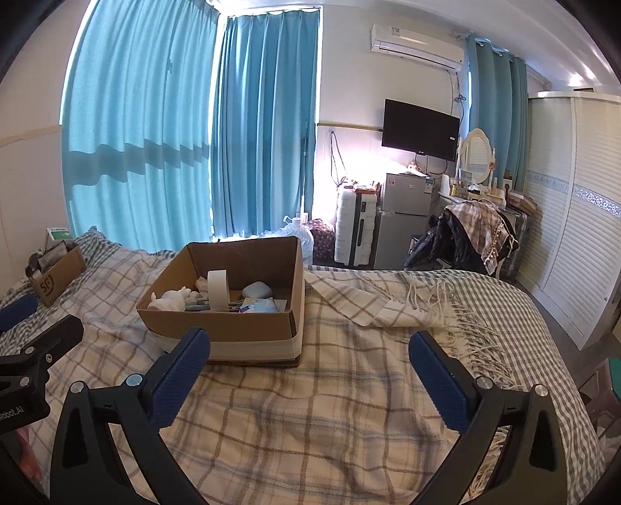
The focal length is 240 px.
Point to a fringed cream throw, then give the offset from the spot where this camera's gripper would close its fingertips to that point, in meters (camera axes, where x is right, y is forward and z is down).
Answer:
(408, 306), offset (0.175, 0.269, 0.045)

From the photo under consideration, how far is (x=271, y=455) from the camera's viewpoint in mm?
204

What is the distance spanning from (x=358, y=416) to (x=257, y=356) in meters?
0.153

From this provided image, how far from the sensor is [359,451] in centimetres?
20.8

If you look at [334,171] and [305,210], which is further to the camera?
[305,210]

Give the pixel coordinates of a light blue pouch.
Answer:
[261,305]

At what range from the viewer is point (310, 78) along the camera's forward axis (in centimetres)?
171.3

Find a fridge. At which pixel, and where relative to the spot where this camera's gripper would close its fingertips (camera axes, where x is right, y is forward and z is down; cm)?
(403, 217), offset (73.7, 162.8, -37.6)

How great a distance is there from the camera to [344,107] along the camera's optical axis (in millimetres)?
1783

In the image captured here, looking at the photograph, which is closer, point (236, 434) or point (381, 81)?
point (236, 434)

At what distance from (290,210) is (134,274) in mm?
1892

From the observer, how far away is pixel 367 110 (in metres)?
1.767

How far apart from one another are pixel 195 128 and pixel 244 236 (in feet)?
3.943

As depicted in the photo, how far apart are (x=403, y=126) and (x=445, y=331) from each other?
196.6cm

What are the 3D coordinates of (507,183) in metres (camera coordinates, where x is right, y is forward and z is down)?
(2.136, 1.836, -0.835)

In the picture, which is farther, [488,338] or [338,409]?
[488,338]

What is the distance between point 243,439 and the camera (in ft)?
0.719

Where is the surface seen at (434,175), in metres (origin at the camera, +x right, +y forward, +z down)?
(1.176, 1.948, -0.802)

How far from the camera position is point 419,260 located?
1194mm

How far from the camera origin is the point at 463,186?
179.1 centimetres
